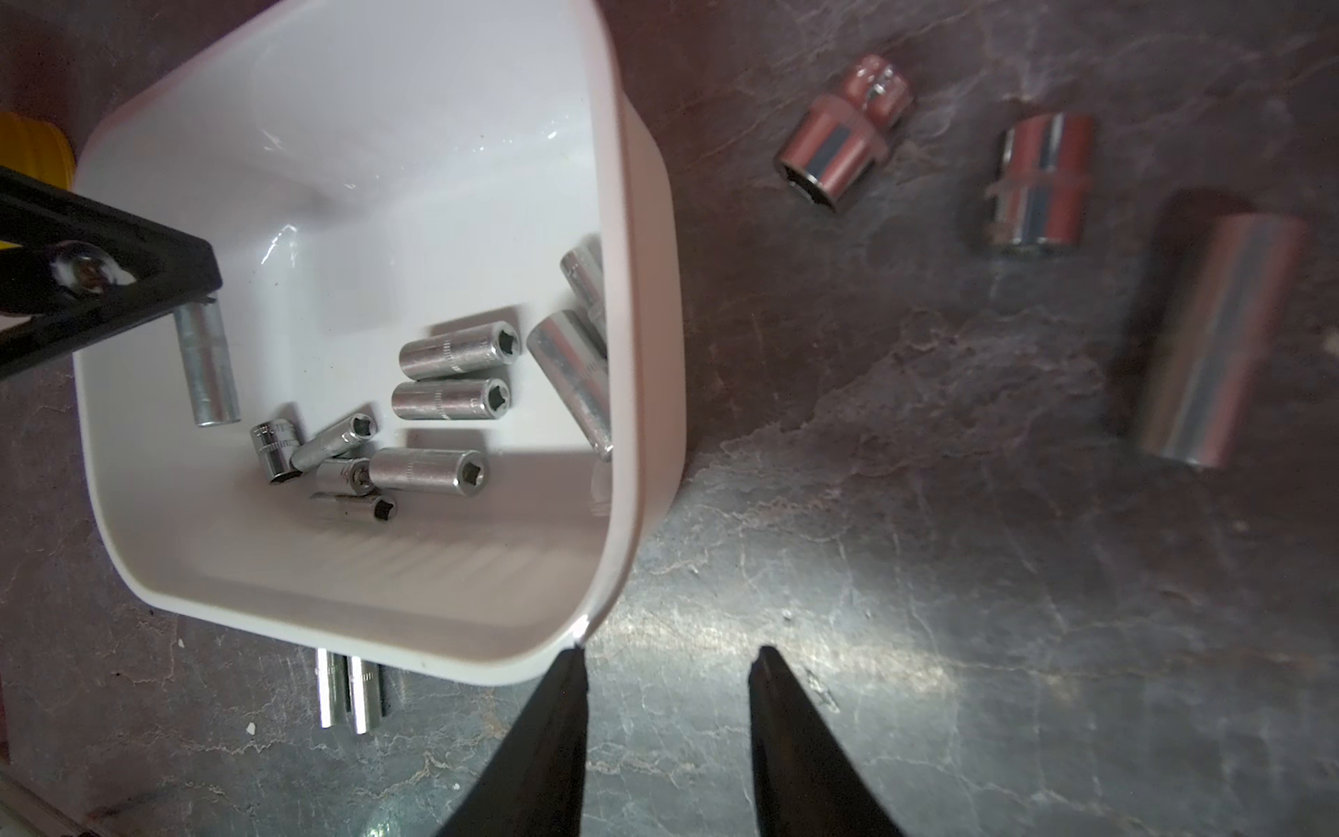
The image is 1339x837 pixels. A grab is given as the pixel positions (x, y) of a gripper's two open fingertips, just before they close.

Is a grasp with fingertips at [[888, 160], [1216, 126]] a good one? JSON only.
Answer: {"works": false, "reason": "blocked"}

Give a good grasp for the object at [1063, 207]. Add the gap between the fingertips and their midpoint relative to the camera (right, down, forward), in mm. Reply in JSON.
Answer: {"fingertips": [[932, 204], [1137, 193]], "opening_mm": 41, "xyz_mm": [90, -49, 115]}

